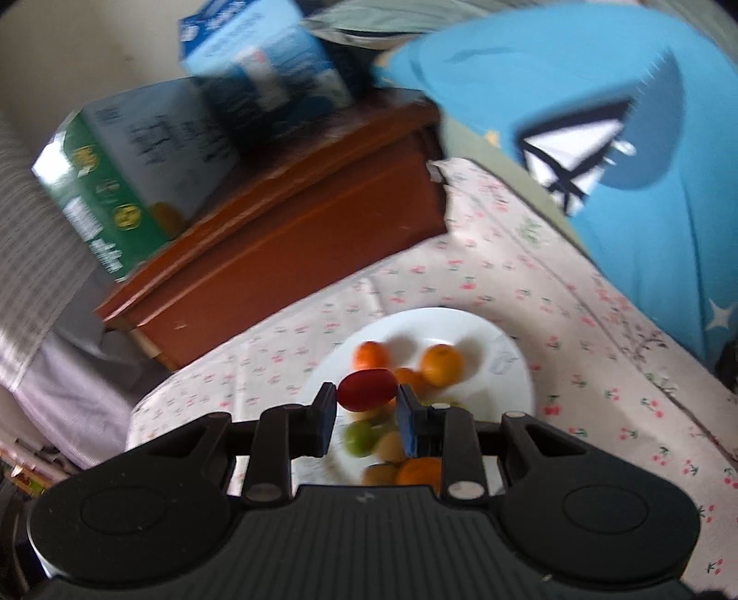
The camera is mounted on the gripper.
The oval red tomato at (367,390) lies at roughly 14.0cm from the camera.
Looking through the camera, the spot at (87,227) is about 29.9cm away.
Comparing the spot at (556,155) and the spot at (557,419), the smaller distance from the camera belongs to the spot at (556,155).
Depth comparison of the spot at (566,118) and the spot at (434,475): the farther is the spot at (434,475).
